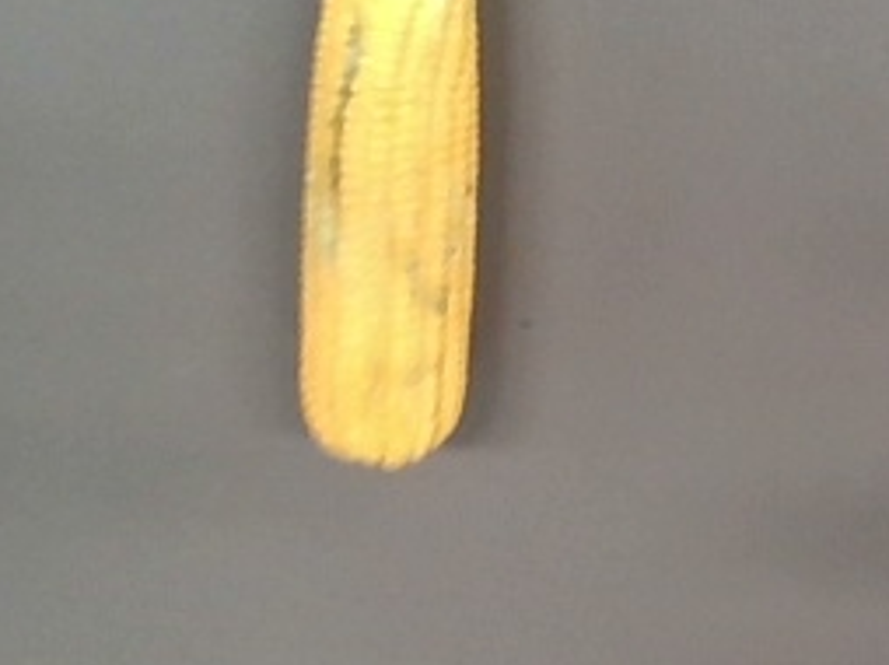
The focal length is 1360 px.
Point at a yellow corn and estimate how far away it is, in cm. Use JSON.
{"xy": [393, 152], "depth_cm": 37.2}
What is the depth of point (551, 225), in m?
0.421
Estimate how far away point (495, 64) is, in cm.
40.3
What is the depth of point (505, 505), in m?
0.458
